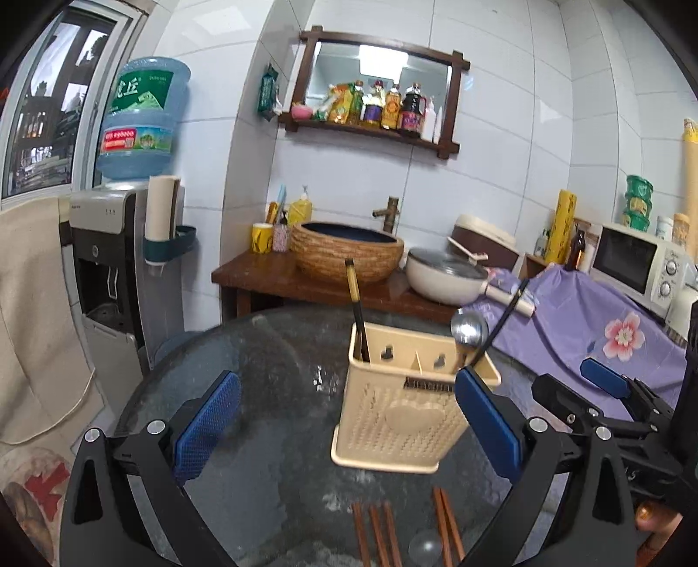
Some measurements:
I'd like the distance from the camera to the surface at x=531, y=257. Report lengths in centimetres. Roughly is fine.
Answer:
111 cm.
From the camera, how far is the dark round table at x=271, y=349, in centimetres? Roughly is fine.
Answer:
46 cm.
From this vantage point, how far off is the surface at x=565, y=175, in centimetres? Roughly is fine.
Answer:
98 cm.
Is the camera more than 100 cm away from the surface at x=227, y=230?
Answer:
No.
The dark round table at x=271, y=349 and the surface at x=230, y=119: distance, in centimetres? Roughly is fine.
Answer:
69 cm.
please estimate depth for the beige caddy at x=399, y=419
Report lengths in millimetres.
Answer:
229 mm.
